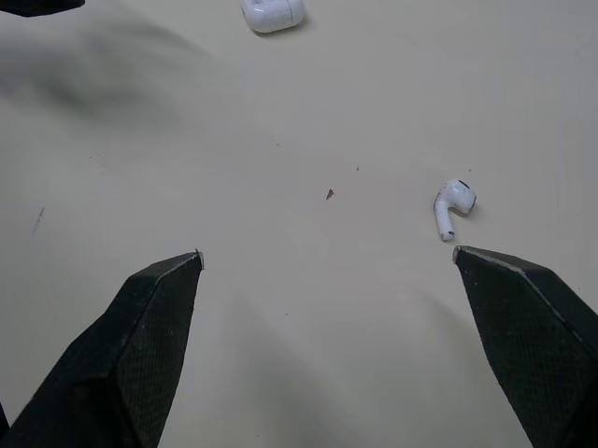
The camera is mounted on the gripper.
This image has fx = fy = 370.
How far apart, point to point, are pixel (137, 306) and pixel (575, 377) (millimetres)? -> 77 millimeters
What depth would a depth sensor at the camera report for pixel (176, 329) (millimetres)? -> 81 millimeters
How far into the scene is pixel (135, 294), counting from the camera (millimetres)? -> 71 millimeters
At what distance from the camera does pixel (148, 369) appear (millimetres)? -> 67 millimeters
Estimate, in the real 3D scene, the distance from pixel (541, 339) to pixel (176, 329). In millimetres, please. -> 74 millimeters
Give an estimate of the distance between pixel (553, 307) and pixel (135, 294). In millimetres, please. -> 79 millimeters
